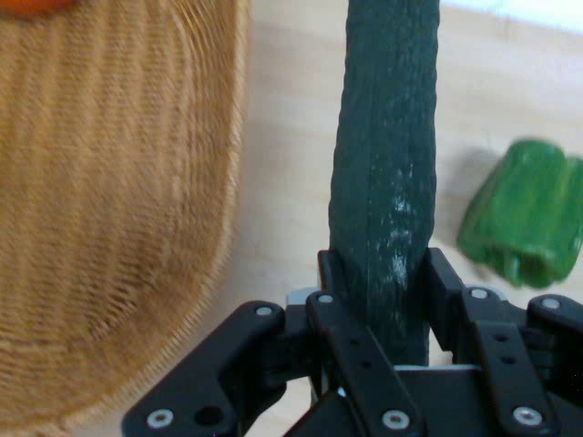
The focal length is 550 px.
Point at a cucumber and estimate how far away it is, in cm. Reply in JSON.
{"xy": [383, 177], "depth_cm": 17.8}
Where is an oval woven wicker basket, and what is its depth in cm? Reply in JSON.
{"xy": [122, 91], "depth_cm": 38.9}
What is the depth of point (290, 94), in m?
0.398
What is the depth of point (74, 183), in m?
0.376
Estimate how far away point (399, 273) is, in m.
0.175
